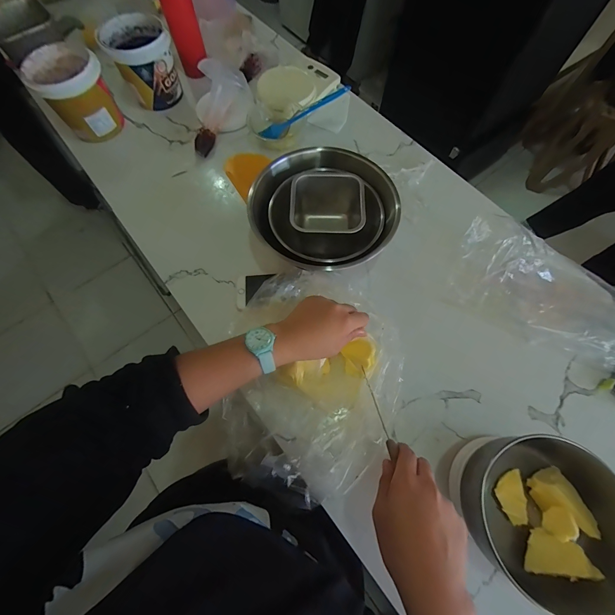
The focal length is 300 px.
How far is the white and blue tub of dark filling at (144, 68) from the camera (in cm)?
64.8
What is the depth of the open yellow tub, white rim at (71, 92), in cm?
61.0
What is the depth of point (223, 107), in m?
0.578
